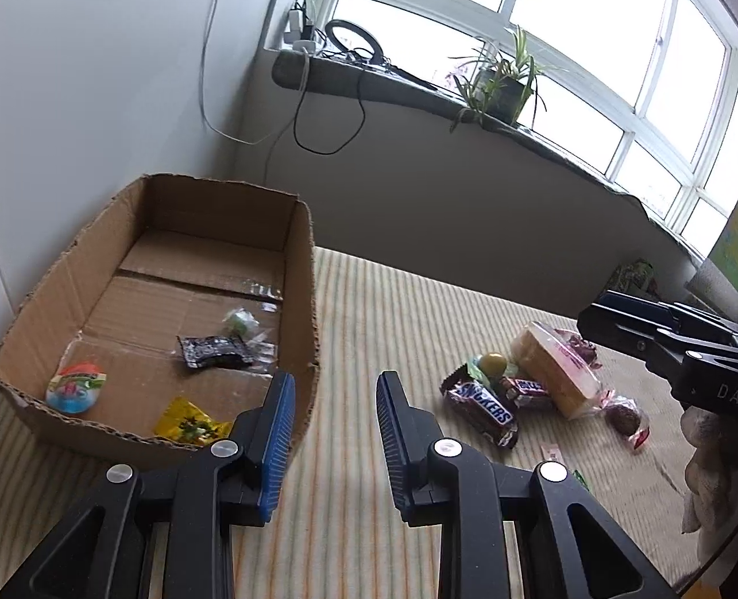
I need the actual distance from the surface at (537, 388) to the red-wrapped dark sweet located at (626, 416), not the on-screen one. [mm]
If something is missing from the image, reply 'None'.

About 148 mm

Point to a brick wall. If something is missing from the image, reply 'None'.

None

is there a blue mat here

No

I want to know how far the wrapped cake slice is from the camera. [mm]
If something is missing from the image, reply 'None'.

About 301 mm

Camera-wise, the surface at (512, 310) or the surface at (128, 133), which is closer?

The surface at (128, 133)

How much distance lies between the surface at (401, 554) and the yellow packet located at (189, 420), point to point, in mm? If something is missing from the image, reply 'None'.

About 145 mm

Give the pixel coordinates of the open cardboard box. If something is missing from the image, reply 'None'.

(305, 276)

